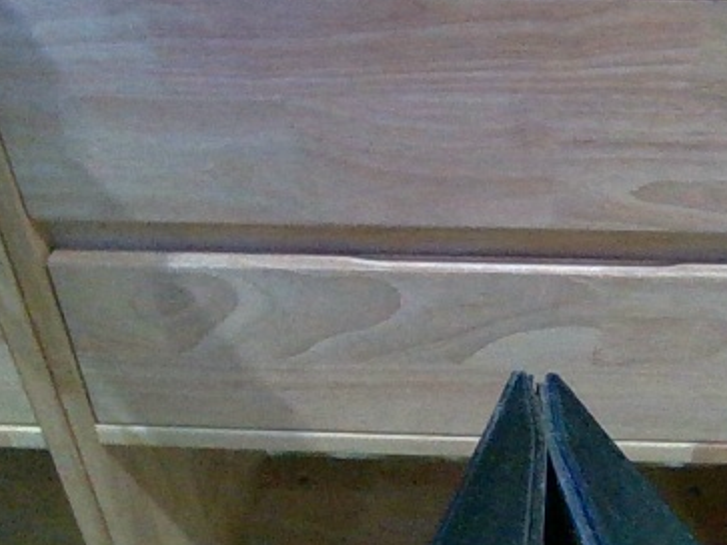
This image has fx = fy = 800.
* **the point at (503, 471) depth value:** 7.9 cm.
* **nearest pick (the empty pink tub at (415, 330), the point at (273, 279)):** Not in view.
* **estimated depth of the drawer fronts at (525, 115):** 39.8 cm.
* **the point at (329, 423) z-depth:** 55.8 cm.
